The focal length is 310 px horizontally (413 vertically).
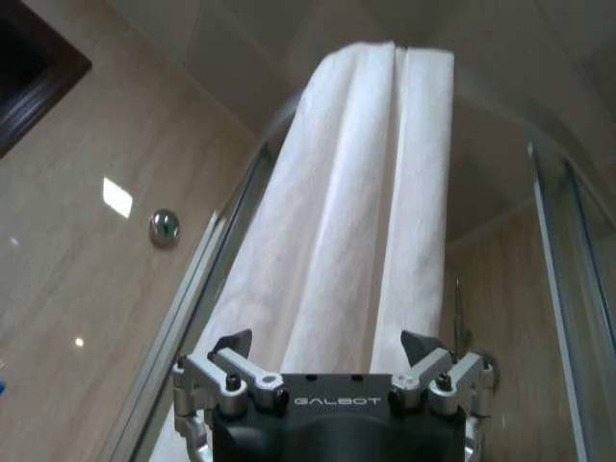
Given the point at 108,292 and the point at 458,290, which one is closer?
the point at 108,292

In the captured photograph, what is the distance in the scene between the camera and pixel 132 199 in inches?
37.12

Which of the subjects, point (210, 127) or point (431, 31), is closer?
point (431, 31)

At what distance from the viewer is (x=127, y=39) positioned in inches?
43.30

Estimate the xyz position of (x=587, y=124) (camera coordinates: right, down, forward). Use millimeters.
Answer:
(764, -225, 889)

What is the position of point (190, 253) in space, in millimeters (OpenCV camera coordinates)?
(-396, 50, 994)

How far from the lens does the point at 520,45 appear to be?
81.8 cm

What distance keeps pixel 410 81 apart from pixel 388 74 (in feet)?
0.15

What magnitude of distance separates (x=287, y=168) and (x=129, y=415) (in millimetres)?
656

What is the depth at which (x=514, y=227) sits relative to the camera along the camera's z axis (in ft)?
3.57

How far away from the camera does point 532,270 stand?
96.4cm

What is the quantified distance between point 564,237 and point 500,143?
0.59 m

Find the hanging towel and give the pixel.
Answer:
(356, 213)

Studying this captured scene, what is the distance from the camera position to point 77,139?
90.8 centimetres

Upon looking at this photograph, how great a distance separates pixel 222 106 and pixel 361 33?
1.920 feet

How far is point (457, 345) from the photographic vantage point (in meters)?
1.05

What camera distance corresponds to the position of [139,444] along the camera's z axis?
1.510 ft

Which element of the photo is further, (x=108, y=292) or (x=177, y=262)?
(x=177, y=262)
